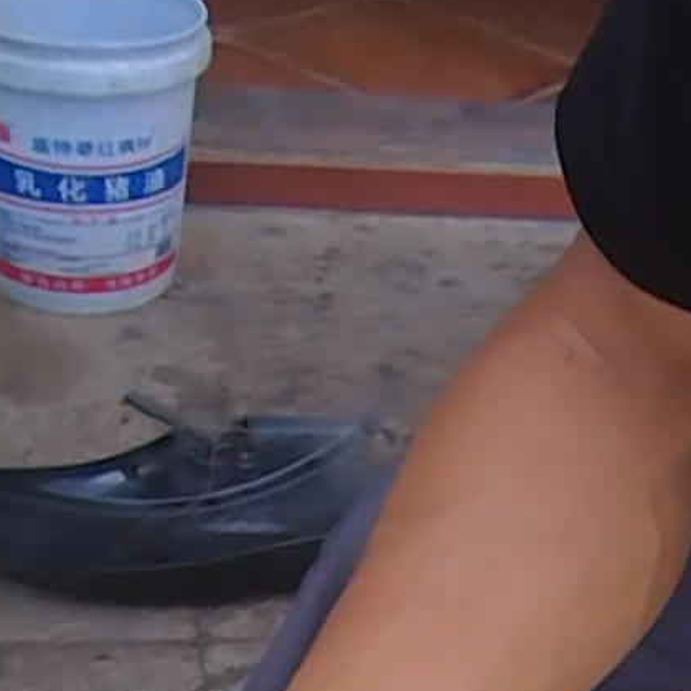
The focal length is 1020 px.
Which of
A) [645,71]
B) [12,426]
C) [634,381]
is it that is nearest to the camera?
[645,71]

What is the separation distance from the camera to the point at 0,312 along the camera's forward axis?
114.2 centimetres

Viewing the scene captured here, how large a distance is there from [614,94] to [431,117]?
4.012 feet

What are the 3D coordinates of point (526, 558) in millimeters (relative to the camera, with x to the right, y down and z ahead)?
(51, 60, 290)

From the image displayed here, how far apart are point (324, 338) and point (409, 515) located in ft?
3.110

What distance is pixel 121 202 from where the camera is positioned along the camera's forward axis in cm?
111.9

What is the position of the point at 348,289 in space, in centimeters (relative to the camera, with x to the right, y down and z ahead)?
(0.4, -7.2, 134.4)

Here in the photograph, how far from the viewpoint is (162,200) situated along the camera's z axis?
1167 millimetres

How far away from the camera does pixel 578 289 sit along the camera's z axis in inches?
13.16

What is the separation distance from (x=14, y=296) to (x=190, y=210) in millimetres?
262

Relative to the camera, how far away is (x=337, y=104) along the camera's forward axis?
1.480m

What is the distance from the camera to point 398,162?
57.92 inches

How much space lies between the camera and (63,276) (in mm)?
1156

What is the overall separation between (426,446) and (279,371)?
2.793 feet

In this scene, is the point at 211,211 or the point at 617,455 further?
the point at 211,211

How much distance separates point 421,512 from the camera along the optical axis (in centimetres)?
30.0

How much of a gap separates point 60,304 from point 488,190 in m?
0.664

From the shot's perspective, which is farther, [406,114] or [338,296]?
[406,114]

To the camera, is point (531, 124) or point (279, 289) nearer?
point (279, 289)

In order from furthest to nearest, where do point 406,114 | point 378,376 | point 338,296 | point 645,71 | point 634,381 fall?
point 406,114, point 338,296, point 378,376, point 634,381, point 645,71

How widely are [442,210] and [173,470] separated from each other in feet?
2.253

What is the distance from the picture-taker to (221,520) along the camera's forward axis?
0.950m

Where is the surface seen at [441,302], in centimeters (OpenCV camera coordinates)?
(12.2, -5.4, 134.1)
